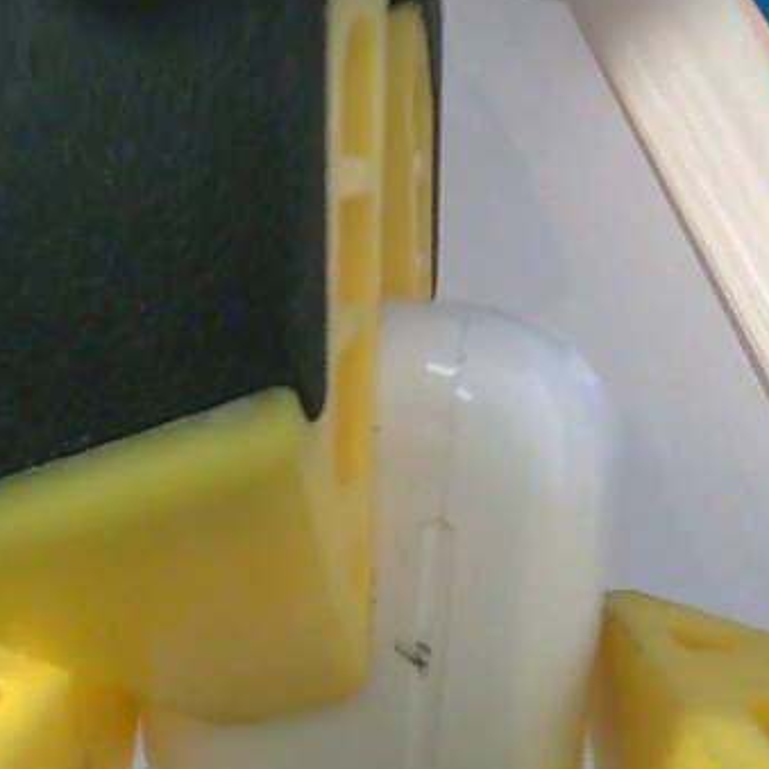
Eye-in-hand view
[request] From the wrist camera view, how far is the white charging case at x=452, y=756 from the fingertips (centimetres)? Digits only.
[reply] 1.9
